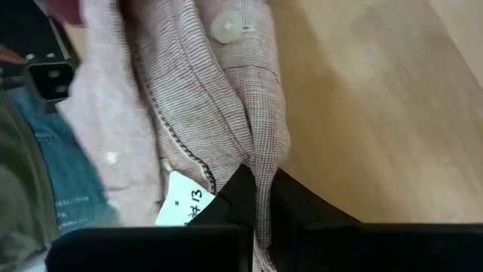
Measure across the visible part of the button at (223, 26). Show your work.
Real size ≈ 1.6 cm
Endpoints: (210, 26), (242, 26)
Size in the image = 242 − 210 = 32 px
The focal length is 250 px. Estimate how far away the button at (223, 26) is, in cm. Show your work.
Distance = focal length × real size / size in the image = 250 × 1.6 / 32 = 12.5 cm
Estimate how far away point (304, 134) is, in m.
0.14
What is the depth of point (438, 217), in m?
0.11
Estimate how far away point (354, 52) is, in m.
0.12
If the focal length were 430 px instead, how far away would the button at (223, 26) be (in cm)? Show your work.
Distance = focal length × real size / size in the image = 430 × 1.6 / 32 = 21.5 cm
